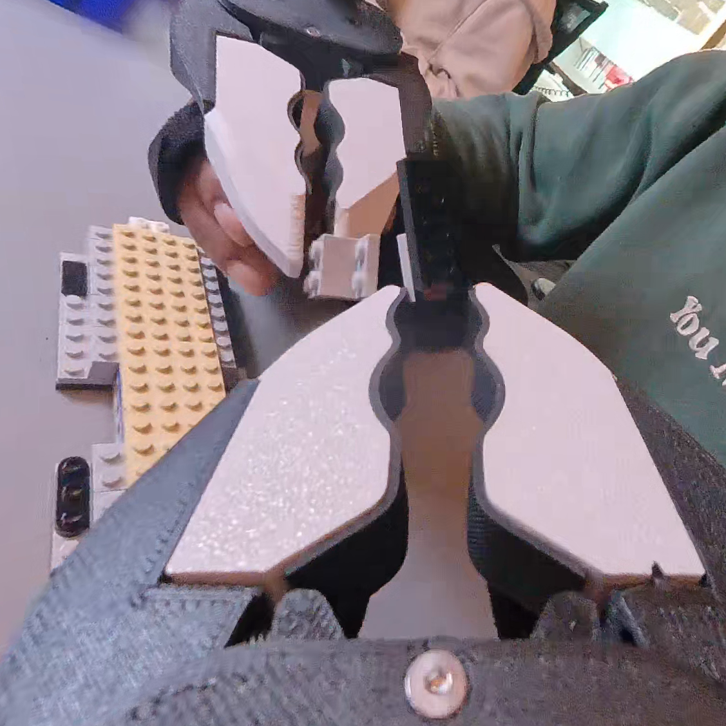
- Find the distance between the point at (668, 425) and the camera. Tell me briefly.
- Depth: 79 millimeters.
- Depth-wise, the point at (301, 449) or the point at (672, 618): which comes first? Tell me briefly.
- Going with the point at (672, 618).
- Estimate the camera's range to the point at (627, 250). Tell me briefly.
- Estimated at 277 millimeters.
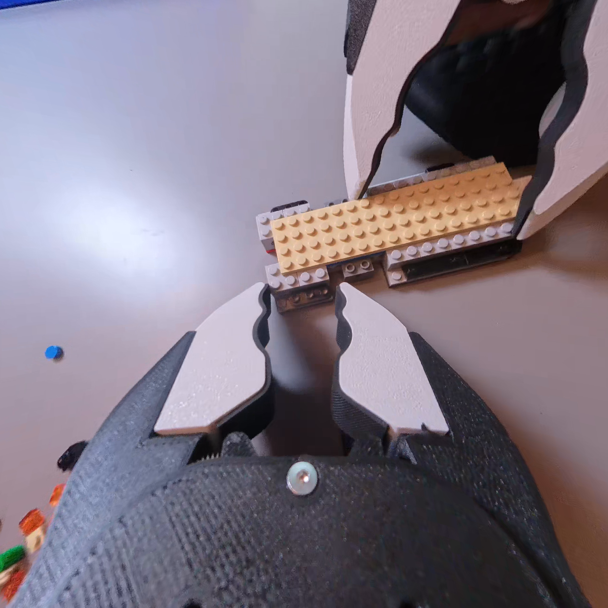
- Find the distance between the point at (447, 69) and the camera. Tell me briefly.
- Depth: 159 millimeters.
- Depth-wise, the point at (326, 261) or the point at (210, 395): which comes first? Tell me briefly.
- Going with the point at (210, 395).
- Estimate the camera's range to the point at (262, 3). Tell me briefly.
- Estimated at 221 millimeters.
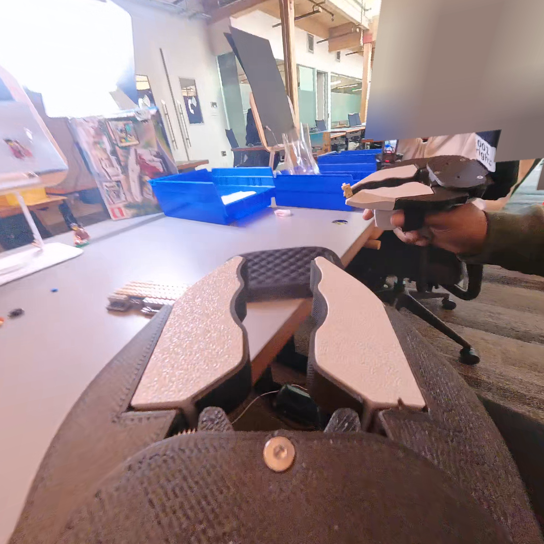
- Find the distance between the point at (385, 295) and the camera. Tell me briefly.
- Depth: 1225 millimeters.
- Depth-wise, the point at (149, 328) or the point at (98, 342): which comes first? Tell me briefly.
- Going with the point at (149, 328).
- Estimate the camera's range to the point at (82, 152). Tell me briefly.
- Estimated at 714 millimeters.
